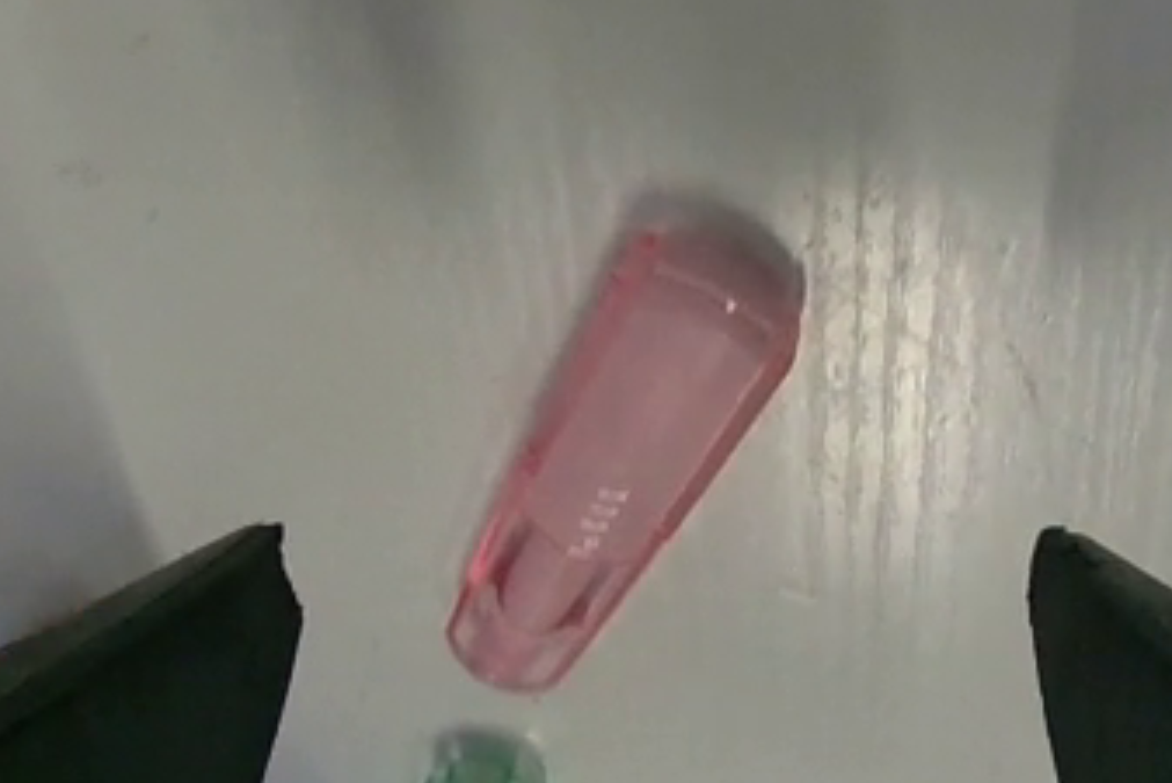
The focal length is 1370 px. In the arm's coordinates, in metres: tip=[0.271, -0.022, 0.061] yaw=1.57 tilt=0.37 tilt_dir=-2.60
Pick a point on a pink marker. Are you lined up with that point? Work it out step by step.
Pink marker: at (676, 360)
Spot straight below the gripper: (728, 385)
Offset right in the image ~ -0.006 m
Offset up in the image ~ 0.003 m
Image right, in the arm's axes = (cos(yaw), sin(yaw)) = (cos(1.57), sin(1.57)) = (0.001, 1.000)
Image up, in the arm's axes = (-sin(yaw), cos(yaw)) = (-1.000, 0.001)
Move = offset right * image right + offset up * image up = -0.006 * (0.001, 1.000) + 0.003 * (-1.000, 0.001) = (-0.003, -0.006) m
Goal = tip + move = (0.271, -0.022) + (-0.003, -0.006) = (0.268, -0.028) m
Distance to move = sqrt((-0.003)**2 + (-0.006)**2) = 0.007 m
Lined up (within 0.02 m)? 0.007 < 0.02, so yes
